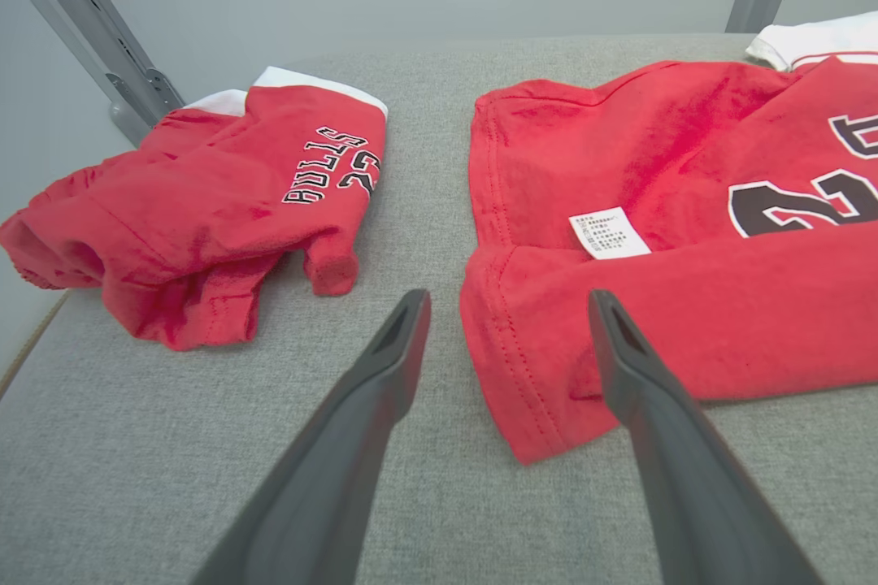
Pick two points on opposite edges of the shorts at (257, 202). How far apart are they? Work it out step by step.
True size ≈ 18.1 cm
Endpoints: (85, 288), (385, 140)
Size in pixels = √((385 − 85)² + (288 − 140)²) = 335 px
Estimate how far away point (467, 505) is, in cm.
14.3
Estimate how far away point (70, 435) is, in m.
0.17
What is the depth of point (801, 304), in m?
0.14
